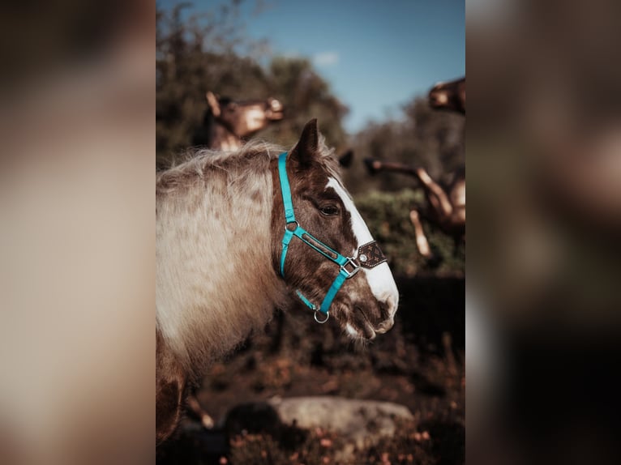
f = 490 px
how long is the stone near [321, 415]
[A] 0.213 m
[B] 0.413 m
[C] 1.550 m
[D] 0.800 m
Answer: [D] 0.800 m
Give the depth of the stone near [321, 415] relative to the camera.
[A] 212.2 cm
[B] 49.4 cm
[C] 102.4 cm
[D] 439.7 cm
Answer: [A] 212.2 cm
